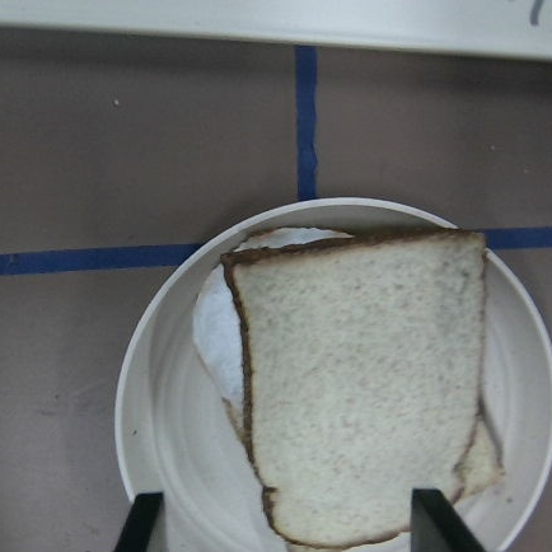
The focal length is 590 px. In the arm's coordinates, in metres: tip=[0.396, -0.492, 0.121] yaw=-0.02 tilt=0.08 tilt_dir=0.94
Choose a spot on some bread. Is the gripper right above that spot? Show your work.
Bread: pixel (363, 327)
Where the gripper would land: (264, 438)
Error right in the image ≈ 0.040 m
Error up in the image ≈ 0.045 m
Image right, in the arm's axes = (cos(yaw), sin(yaw)) = (cos(-0.02), sin(-0.02)) = (1.000, -0.020)
Image up, in the arm's axes = (-sin(yaw), cos(yaw)) = (0.020, 1.000)
Move = error right · image right + error up · image up = 0.040 · (1.000, -0.020) + 0.045 · (0.020, 1.000) = (0.041, 0.044) m
Goal = tip + move = (0.396, -0.492) + (0.041, 0.044) = (0.437, -0.448) m
Distance to move = √(0.041² + 0.044²) = 0.060 m
Lined up (within 0.02 m)? 0.060 ≥ 0.02, so no
